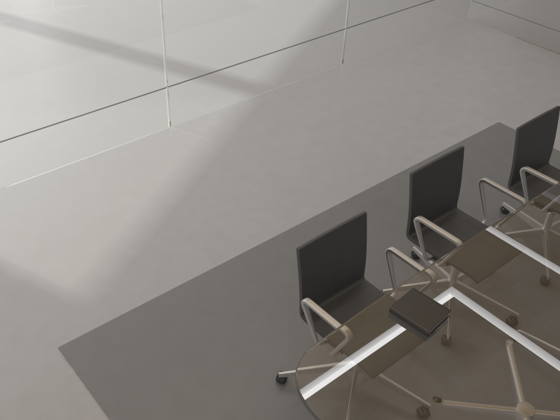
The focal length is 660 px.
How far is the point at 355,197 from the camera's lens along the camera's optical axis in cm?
446

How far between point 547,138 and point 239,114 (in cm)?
237

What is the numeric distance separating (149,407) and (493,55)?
4.86m

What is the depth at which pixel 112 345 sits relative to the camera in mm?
3356

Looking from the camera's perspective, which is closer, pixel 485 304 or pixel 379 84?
pixel 485 304

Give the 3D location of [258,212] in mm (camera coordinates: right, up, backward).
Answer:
(-144, -15, -4299)

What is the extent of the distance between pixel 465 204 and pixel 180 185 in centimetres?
193

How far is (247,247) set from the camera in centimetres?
401

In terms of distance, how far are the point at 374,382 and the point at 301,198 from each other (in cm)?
219

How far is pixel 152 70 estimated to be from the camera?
15.5 feet

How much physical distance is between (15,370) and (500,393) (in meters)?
2.27

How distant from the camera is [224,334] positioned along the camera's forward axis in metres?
3.45

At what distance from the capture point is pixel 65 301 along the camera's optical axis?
3589 mm

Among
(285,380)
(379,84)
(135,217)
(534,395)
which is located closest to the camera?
(534,395)

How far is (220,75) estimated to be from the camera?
5.18 meters

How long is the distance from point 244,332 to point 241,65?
2558 millimetres

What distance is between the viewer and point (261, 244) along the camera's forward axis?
404 centimetres

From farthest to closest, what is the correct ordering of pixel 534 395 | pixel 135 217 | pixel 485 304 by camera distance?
pixel 135 217 → pixel 485 304 → pixel 534 395

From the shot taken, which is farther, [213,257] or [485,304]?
[213,257]

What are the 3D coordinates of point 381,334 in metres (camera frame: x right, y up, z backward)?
(0.39, -0.48, -2.54)

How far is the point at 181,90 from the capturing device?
4986mm

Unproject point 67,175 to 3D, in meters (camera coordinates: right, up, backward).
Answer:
(-1.49, 0.24, -4.54)

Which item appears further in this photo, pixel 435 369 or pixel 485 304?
pixel 485 304
